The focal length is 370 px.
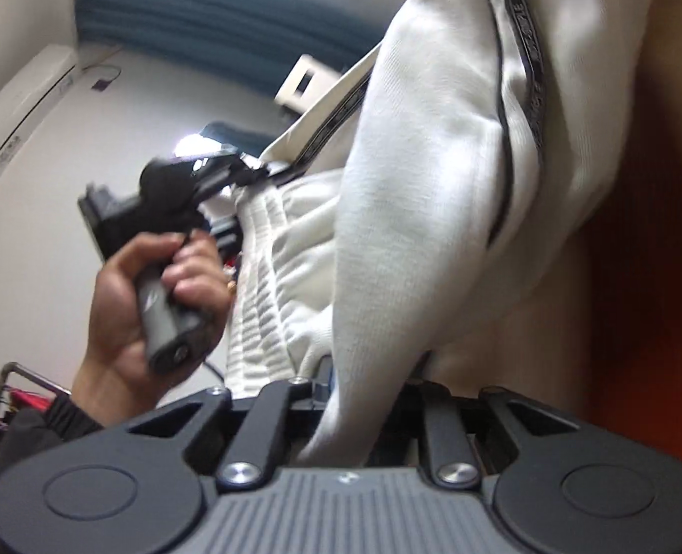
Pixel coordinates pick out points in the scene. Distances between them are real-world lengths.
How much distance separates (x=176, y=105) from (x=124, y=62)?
22.39 inches

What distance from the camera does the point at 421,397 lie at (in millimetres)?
88

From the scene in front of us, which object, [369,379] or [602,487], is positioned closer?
[602,487]

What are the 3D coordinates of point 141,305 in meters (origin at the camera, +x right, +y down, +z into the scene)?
(-0.137, 0.019, 0.228)

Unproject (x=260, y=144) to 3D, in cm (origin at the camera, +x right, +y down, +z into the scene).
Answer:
(-40.5, -66.2, 174.6)

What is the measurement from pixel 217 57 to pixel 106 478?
7.215 feet

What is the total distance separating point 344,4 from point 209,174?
65.63 inches

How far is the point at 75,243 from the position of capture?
1313 millimetres

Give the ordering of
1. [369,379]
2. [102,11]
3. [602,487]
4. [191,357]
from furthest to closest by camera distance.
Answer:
[102,11], [191,357], [369,379], [602,487]

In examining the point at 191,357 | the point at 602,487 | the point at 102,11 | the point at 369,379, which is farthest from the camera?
the point at 102,11

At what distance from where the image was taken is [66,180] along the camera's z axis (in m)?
1.374

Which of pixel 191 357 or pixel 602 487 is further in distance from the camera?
pixel 191 357

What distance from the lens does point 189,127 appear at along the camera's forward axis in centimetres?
170.7

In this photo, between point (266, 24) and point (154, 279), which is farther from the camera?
point (266, 24)

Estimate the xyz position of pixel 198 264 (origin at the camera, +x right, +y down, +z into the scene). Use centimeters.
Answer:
(-10.0, -0.9, 24.8)

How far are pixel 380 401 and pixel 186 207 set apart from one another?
9.98 inches

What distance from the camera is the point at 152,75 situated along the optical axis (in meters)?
1.736

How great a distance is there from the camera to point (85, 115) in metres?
1.515

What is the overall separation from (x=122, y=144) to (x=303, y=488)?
1964 mm

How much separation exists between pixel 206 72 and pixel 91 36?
912 mm

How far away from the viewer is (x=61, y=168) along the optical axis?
1381 mm

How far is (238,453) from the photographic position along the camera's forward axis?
2.47 inches

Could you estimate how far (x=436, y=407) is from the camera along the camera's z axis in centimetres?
8.2
